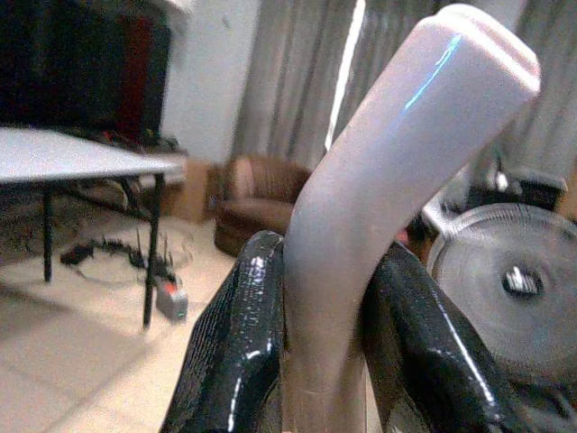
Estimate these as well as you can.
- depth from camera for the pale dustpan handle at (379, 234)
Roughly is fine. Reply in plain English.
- Around 3 inches.
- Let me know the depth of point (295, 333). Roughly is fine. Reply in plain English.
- 3 inches or so.
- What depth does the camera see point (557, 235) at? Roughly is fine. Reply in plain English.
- Estimated at 36 inches.
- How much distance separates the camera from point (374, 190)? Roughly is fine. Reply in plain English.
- 3 inches or so.
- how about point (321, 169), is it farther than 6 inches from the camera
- No
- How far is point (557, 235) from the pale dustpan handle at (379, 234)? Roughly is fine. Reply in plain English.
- Around 42 inches, point to point.
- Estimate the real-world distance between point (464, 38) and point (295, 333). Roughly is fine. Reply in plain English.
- Looks like 3 inches.
